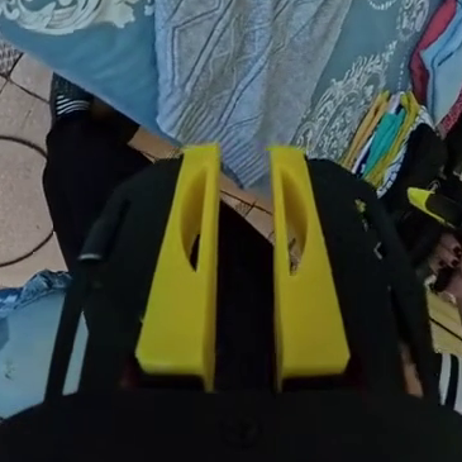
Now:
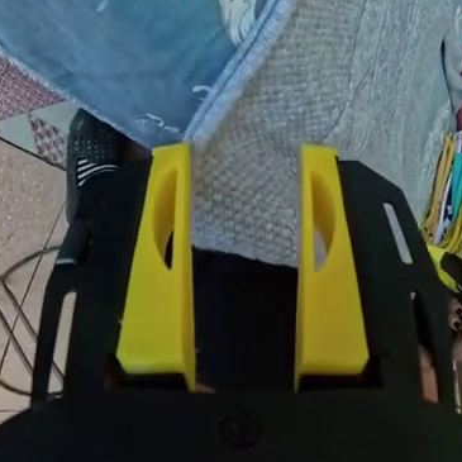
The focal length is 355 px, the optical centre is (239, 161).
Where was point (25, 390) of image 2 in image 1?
out of view
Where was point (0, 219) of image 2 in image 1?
out of view
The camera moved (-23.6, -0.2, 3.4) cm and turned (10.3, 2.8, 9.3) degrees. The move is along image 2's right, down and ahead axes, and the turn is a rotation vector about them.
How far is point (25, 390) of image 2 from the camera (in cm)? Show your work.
Match in image 1: out of view, so can't triangulate
Depth: about 56.6 cm
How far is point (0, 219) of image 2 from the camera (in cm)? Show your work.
Match in image 1: out of view, so can't triangulate
Depth: about 49.5 cm
